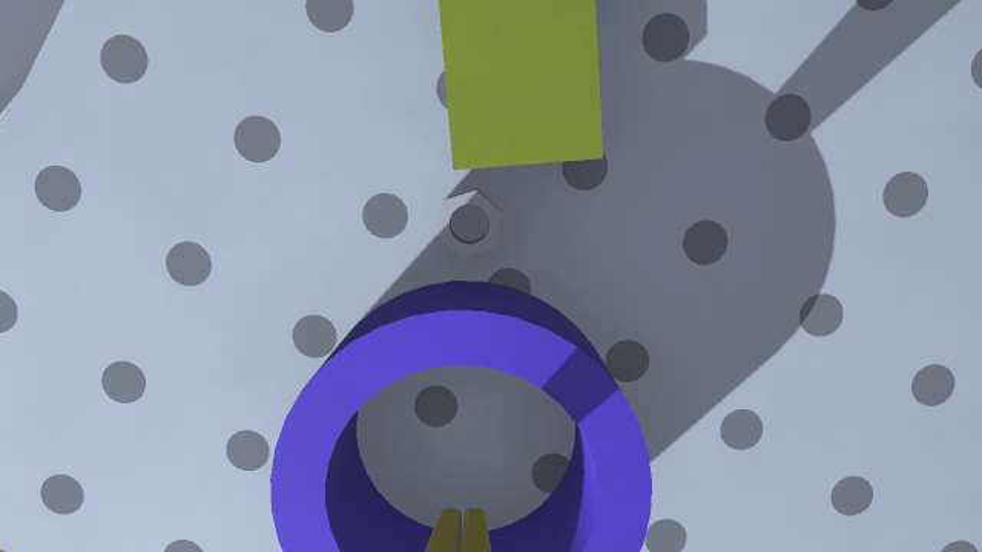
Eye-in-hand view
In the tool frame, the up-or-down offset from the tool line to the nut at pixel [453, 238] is 0.07 meters up.
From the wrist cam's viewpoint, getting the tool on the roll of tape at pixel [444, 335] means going up.
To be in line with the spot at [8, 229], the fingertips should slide 0.15 meters left.
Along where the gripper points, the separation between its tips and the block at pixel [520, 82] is 0.03 meters.
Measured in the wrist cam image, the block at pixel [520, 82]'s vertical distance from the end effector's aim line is 0.12 meters up.
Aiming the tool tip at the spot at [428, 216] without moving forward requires 0.01 meters left and 0.08 meters up.
